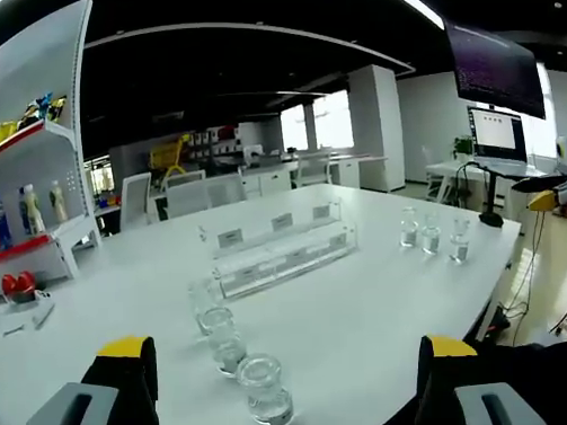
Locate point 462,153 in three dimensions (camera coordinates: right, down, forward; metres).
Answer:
(2.117, -0.727, 2.184)

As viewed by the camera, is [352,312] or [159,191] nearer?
[352,312]

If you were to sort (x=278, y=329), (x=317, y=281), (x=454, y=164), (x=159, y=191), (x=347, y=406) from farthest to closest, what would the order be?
1. (x=159, y=191)
2. (x=454, y=164)
3. (x=317, y=281)
4. (x=278, y=329)
5. (x=347, y=406)

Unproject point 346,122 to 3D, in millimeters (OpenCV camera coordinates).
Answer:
(1427, -2066, 5042)

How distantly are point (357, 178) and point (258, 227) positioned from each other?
323.5cm

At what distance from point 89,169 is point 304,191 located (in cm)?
541.2

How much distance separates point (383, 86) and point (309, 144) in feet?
7.980

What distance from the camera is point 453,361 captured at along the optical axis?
64 millimetres

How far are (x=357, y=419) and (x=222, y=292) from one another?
330 mm

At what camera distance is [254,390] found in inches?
5.87

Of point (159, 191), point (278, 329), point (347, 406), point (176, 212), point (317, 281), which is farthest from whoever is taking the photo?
point (159, 191)

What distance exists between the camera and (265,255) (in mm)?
471

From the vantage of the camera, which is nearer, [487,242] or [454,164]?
[487,242]

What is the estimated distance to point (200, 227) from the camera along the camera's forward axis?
94.3 centimetres

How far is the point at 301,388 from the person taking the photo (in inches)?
8.64

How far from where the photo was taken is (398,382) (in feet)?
0.647

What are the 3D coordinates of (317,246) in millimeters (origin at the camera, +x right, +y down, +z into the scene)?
(74, 73, 512)

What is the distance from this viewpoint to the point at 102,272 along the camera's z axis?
0.581m

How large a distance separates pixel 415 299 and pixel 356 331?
12.7 centimetres

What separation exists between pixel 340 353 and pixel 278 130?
5.970 meters

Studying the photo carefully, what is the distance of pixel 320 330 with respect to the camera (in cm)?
31.4

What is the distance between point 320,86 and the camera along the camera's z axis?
16.740 ft

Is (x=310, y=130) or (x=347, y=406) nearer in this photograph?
(x=347, y=406)
